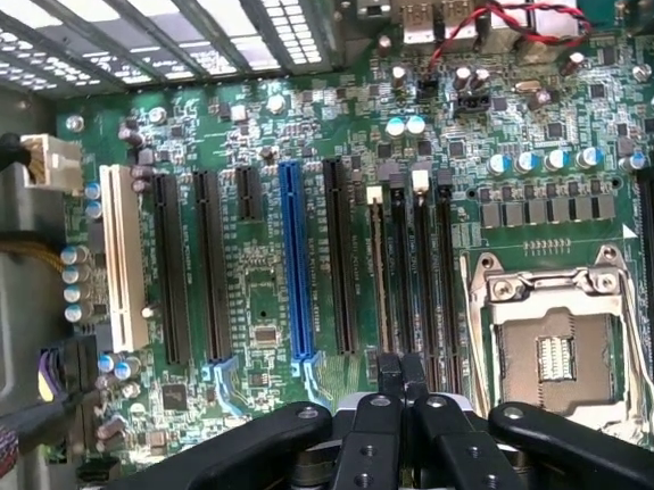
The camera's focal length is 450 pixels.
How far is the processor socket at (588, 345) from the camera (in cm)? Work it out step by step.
Actual size ≈ 6.8 cm
Opposite edges: (490, 351), (641, 342)
Size in the image = √((641 − 490)² + (351 − 342)²) = 151 px
Depth = focal length × actual size ÷ size in the image = 450 × 6.8 ÷ 151 = 20.3 cm
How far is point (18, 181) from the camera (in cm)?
20.3
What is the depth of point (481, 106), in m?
0.20
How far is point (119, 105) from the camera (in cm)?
21.6
